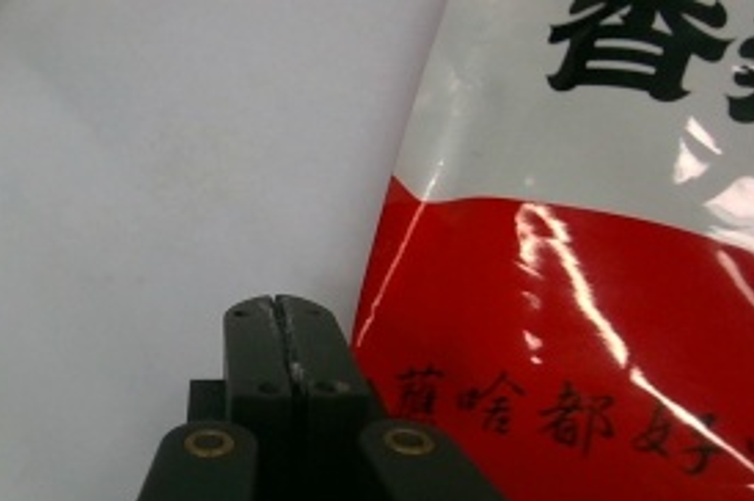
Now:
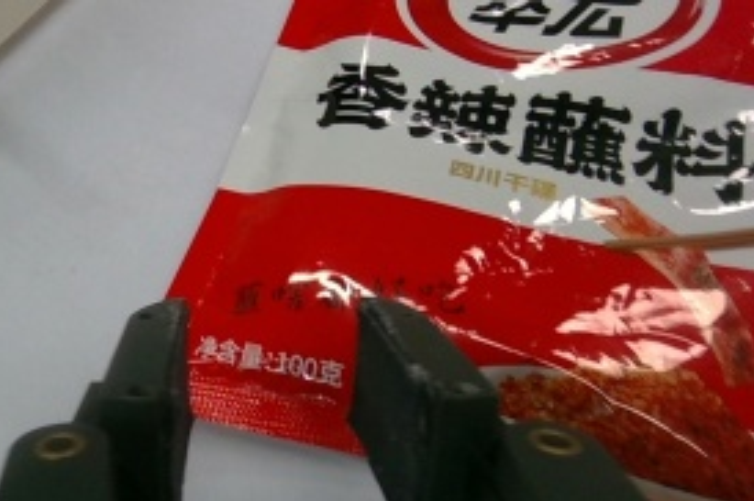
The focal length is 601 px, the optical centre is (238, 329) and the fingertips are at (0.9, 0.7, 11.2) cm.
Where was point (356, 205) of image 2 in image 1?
[615, 249]
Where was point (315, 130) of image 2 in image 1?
[544, 95]
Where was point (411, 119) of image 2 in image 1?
[733, 81]
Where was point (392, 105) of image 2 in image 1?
[696, 51]
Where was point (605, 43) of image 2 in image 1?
out of view
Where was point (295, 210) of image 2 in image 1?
[500, 243]
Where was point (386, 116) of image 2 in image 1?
[685, 74]
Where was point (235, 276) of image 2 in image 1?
[396, 349]
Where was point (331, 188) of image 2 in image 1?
[568, 210]
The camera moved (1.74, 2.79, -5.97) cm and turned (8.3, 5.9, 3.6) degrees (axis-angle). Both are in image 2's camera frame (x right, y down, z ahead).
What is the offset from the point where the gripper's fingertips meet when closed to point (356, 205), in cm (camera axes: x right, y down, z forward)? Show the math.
Same point in image 1: (615, 249)
Lens distortion: small
Corrected for the turn = (615, 249) rotated by (-8.3, -5.9, -3.6) degrees = (528, 318)
Shift in x = 528 − 356 = 172 px
Pixels from centre = 528 − 238 = 290 px
Depth = (focal length × move right − pixels from centre × move ahead) / shift = (601 × 1.74 − 290 × (-5.97)) / 172 = (1045.74 − (-1731.3)) / 172 = 2777.04 / 172 = 16.1 cm
Right of the camera = (x − centre x) × depth / focal length = (356 − 238) × 16.1 / 601 = 3.2 cm
Down from the camera = (y − centre y) × depth / focal length = (205 − 329) × 16.1 / 601 = -3.3 cm
Offset = (right, down, depth) − fingertips = (3.2, -3.3, 16.1) − (0.9, 0.7, 11.2) = (2.3, -4.0, 4.9) cm
Between the fingers? no
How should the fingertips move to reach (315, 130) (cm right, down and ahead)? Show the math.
Same point in image 1: (544, 95)
Lens distortion: small
Corrected for the turn = (544, 95) rotated by (-8.3, -5.9, -3.6) degrees = (447, 183)
Shift in x = 447 − 315 = 132 px
Pixels from centre = 447 − 238 = 209 px
Depth = (focal length × move right − pixels from centre × move ahead) / shift = (601 × 1.74 − 209 × (-5.97)) / 132 = (1045.74 − (-1247.73)) / 132 = 2293.47 / 132 = 17.4 cm
Right of the camera = (x − centre x) × depth / focal length = (315 − 238) × 17.4 / 601 = 2.2 cm
Down from the camera = (y − centre y) × depth / focal length = (130 − 329) × 17.4 / 601 = -5.8 cm
Offset = (right, down, depth) − fingertips = (2.2, -5.8, 17.4) − (0.9, 0.7, 11.2) = (1.3, -6.5, 6.2) cm
Between the fingers? no
